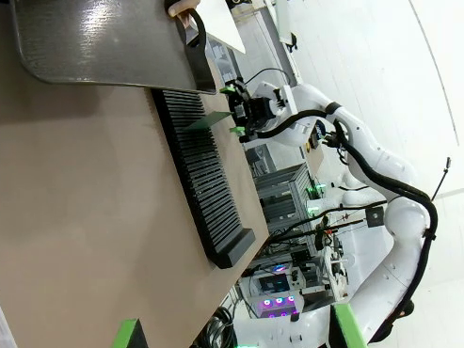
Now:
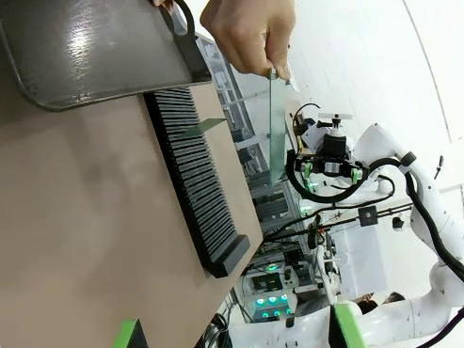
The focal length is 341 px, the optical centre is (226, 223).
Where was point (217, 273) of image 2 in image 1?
[222, 263]
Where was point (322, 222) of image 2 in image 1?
[329, 223]
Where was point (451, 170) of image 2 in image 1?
[458, 172]
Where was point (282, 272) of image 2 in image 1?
[289, 273]
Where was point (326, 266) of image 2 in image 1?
[333, 267]
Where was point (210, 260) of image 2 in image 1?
[215, 250]
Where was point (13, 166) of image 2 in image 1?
[23, 149]
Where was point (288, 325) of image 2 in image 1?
[293, 320]
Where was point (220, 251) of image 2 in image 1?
[225, 243]
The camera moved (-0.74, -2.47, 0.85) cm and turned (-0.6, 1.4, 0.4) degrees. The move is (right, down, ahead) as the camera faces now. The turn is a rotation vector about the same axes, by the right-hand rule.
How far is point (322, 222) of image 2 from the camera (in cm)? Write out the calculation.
Match in image 1: (329, 223)
Lens distortion: small
Corrected for the turn = (329, 223) rotated by (0.6, -1.4, -0.4) degrees = (320, 219)
Disparity in y = 219 - 222 = -3 px, too small to triangulate
Depth by eye ≈ 266.7 cm
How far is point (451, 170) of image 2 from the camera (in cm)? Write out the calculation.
Match in image 1: (458, 172)
Lens distortion: too large to triangulate
Depth by eye ≈ 343.4 cm
